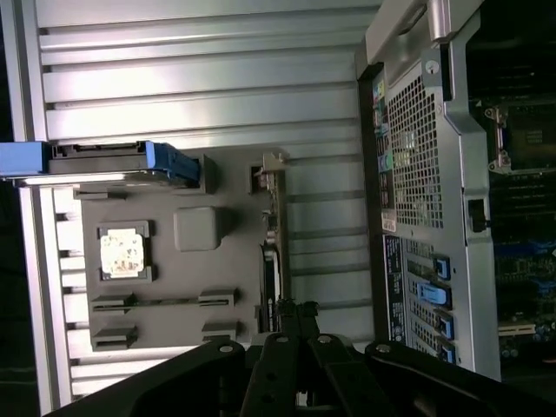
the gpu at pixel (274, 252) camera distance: 11.5 in
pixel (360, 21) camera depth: 14.3 in
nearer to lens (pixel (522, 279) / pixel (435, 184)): pixel (435, 184)
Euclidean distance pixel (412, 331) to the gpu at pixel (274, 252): 6.7 in
